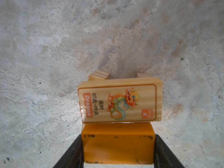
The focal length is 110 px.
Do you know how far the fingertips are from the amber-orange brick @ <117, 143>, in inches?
0.5 inches from the fingertips.
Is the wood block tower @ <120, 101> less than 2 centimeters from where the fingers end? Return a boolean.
False
